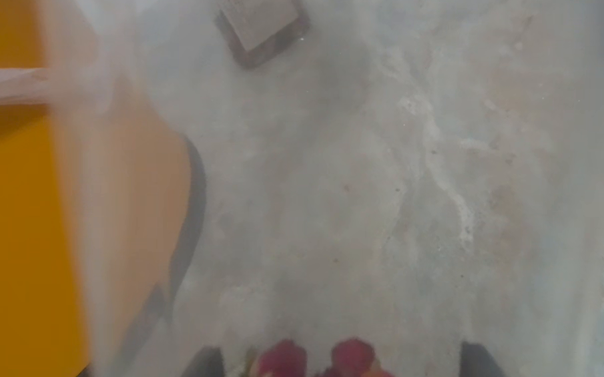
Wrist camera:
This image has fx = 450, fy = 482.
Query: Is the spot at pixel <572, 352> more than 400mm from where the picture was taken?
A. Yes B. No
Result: B
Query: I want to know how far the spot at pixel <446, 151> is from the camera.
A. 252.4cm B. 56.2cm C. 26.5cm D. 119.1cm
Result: C
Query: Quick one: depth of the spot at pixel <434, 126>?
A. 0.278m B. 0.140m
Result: A
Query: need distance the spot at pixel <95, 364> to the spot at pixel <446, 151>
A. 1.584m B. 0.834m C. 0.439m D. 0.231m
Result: D
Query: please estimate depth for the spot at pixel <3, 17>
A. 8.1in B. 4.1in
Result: A
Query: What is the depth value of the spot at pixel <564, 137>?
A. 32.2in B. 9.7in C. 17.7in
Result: B
